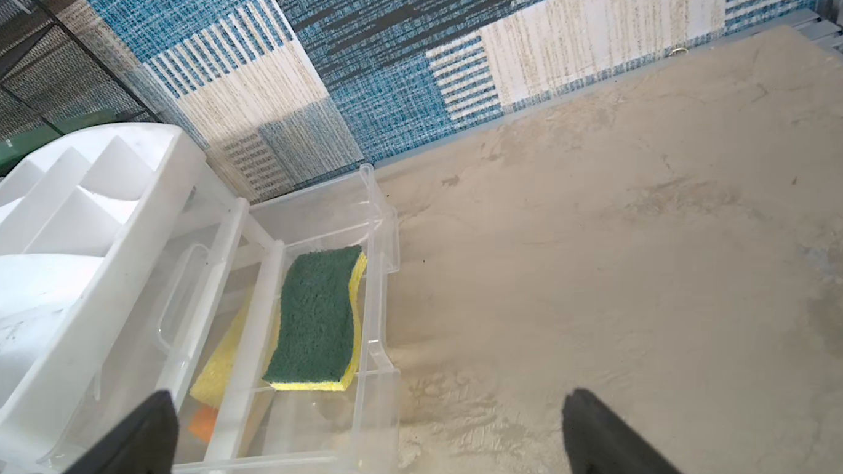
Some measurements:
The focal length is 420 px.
the sponge at <317, 353> observed depth: 31.2 centimeters
the sponge at <317, 353> left/right of gripper: left
